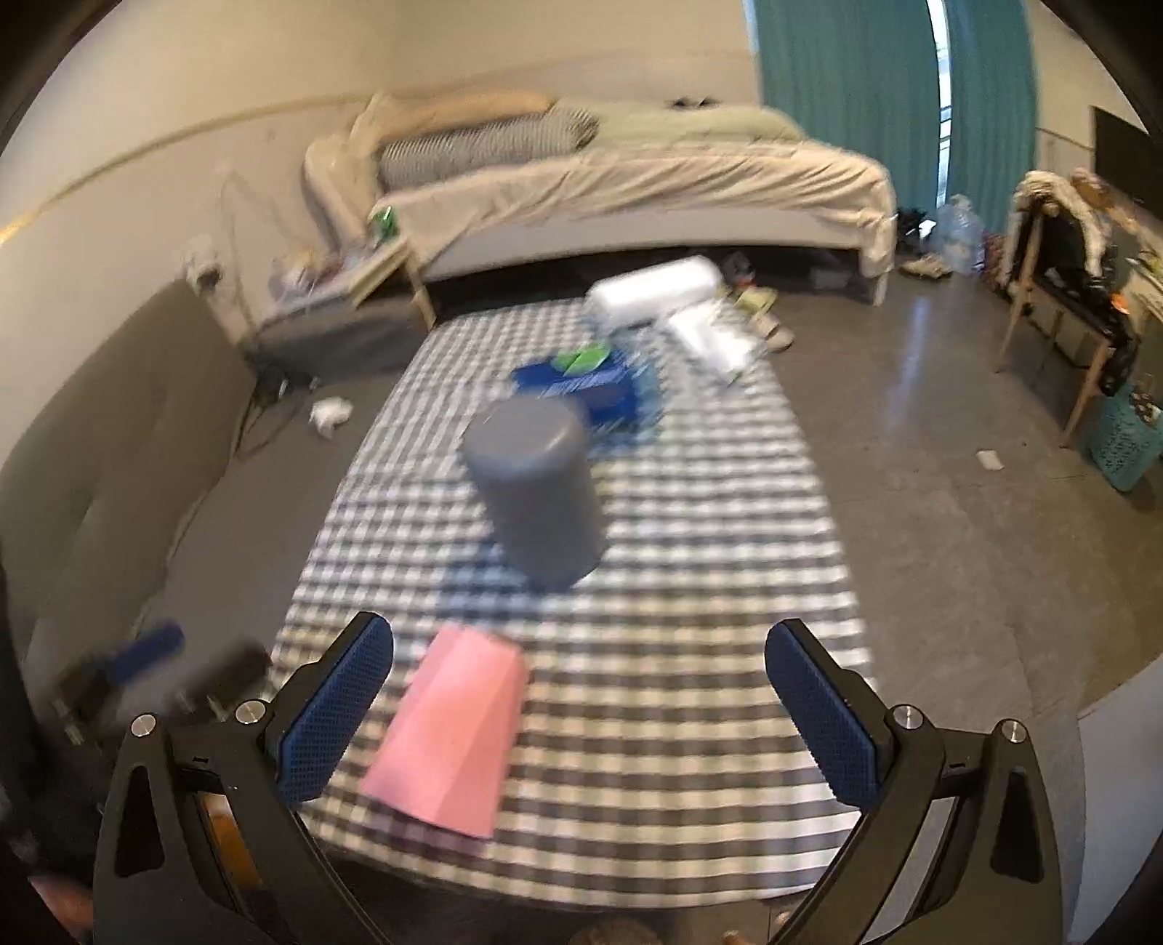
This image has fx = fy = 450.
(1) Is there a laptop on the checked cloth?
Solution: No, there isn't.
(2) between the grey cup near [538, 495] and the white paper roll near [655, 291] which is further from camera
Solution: The white paper roll.
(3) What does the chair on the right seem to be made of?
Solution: Its legs and frame seem to be made of wood.
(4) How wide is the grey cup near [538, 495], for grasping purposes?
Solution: Best guess: 2.3 in.
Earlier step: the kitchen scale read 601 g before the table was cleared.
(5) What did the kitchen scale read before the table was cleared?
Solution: 601 g
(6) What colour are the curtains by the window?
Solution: Teal
